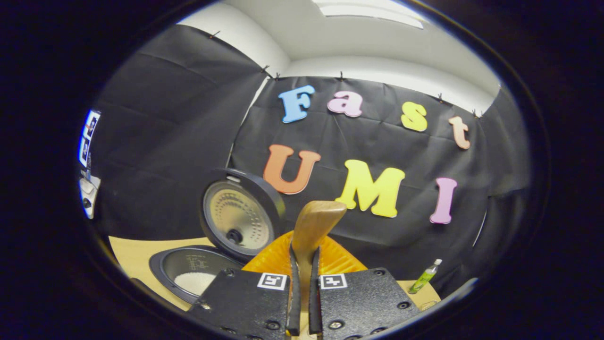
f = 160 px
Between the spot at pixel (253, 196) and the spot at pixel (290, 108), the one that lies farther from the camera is the spot at pixel (290, 108).
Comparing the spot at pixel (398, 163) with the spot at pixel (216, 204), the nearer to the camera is the spot at pixel (216, 204).
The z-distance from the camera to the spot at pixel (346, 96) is 94 centimetres.
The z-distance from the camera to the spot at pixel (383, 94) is 87 centimetres.
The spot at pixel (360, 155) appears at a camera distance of 83 centimetres.
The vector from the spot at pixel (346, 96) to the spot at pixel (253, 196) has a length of 105 centimetres.
